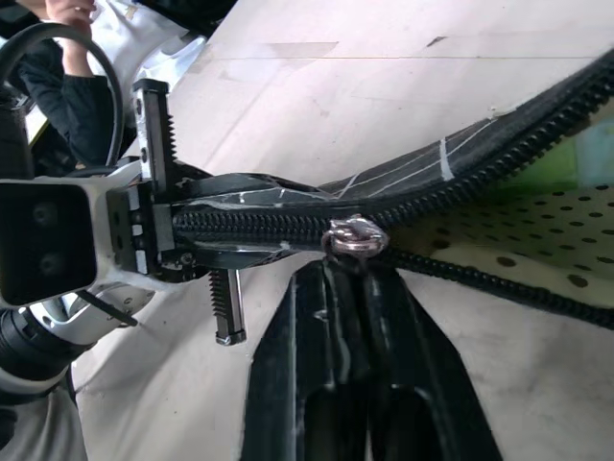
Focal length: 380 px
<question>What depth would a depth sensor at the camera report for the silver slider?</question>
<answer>About 77 mm</answer>
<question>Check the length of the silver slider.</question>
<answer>About 13 mm</answer>
